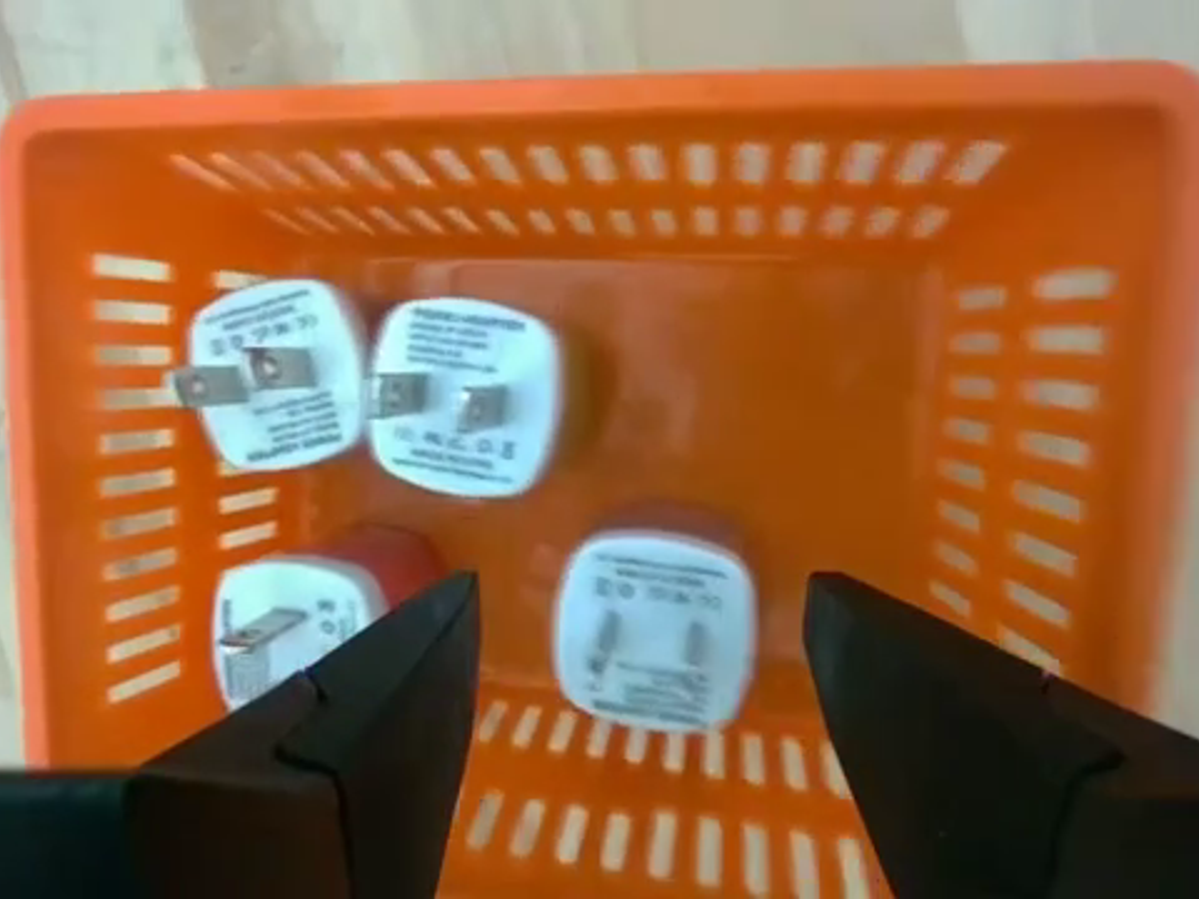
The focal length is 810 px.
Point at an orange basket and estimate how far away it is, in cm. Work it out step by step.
Position in the image: (1060, 375)
Edge pixels: (17, 506), (1183, 475)
Size in pixels = sqrt((1183 - 17)**2 + (506 - 475)**2) = 1166 px
True size ~ 14.6 cm
Depth = focal length * true size / size in pixels = 810 * 14.6 / 1166 = 10.1 cm
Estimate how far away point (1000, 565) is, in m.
0.12
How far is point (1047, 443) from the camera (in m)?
0.10
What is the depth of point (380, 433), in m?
0.12
